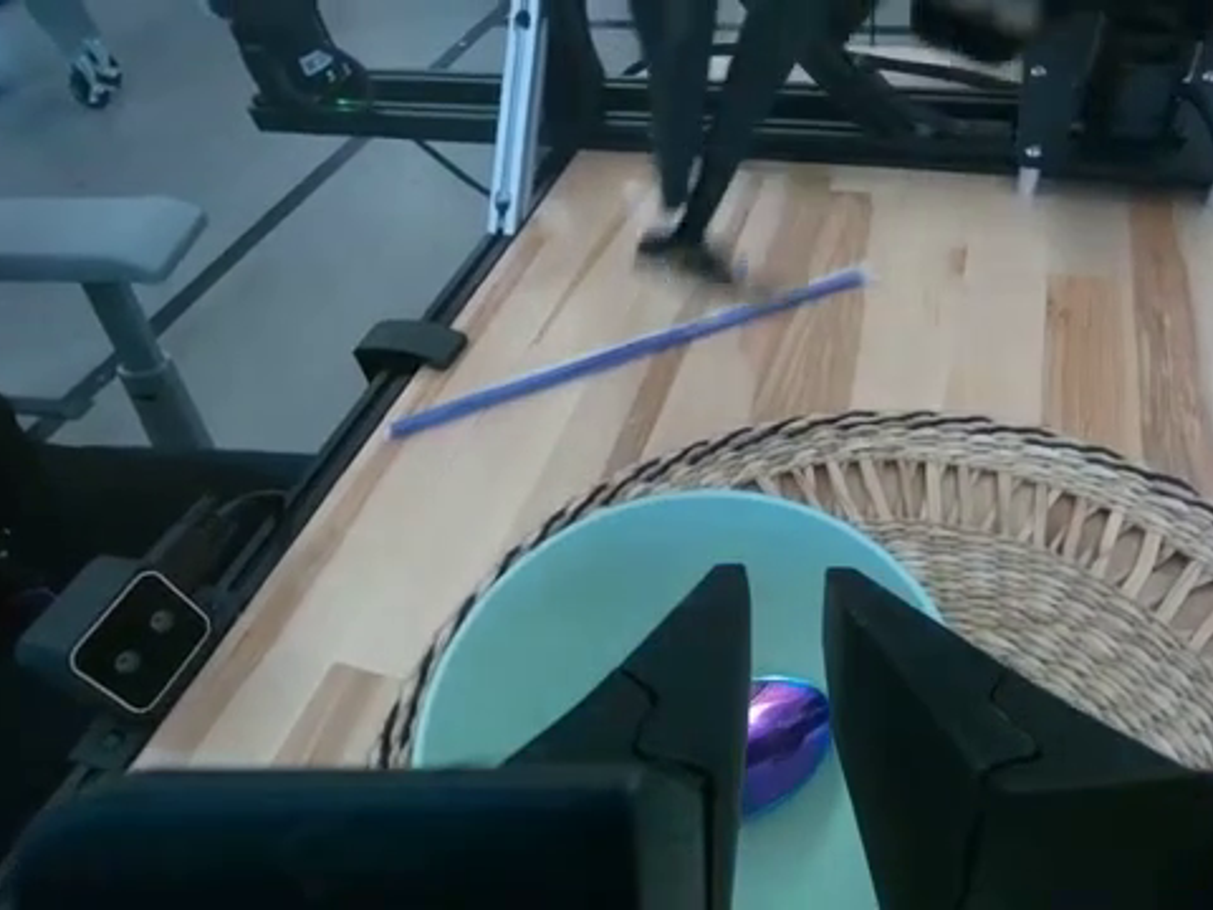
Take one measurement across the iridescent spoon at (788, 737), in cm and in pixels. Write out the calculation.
Real span ≈ 3.8 cm
Edges: (783, 797), (793, 679)
Span in the image = √((793 - 783)² + (797 - 679)²) = 118 px
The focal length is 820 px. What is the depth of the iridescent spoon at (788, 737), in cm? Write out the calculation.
Depth = focal length · real span / span in the image = 820 · 3.8 / 118 = 26.4 cm
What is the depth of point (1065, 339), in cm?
41.8
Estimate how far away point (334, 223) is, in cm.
201.4
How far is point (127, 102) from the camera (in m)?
2.683
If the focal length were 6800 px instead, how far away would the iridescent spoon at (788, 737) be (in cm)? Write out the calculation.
Depth = focal length · real span / span in the image = 6800 · 3.8 / 118 = 219.0 cm
